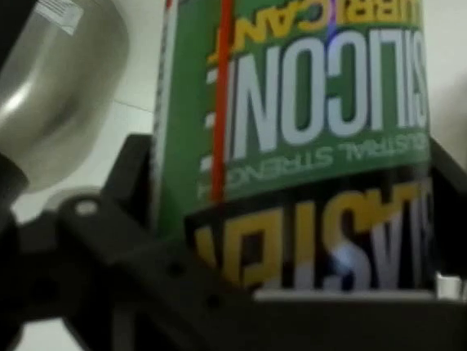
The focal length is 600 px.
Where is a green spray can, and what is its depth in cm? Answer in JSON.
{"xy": [318, 225], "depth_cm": 10.9}
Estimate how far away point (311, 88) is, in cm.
11.7
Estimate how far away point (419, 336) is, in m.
0.087
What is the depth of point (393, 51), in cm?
12.3
